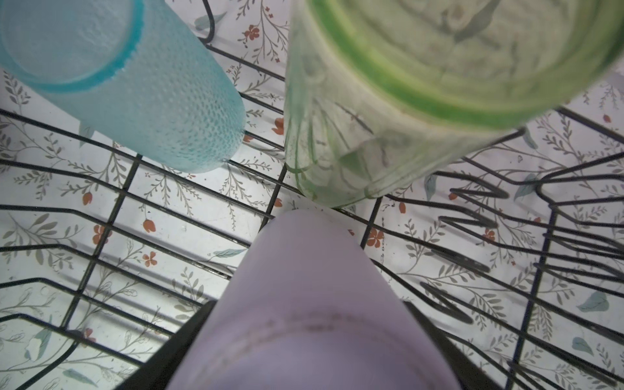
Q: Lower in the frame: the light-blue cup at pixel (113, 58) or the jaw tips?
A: The jaw tips.
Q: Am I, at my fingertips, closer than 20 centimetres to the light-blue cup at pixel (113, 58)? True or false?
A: True.
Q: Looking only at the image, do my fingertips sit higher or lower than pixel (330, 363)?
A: Higher.
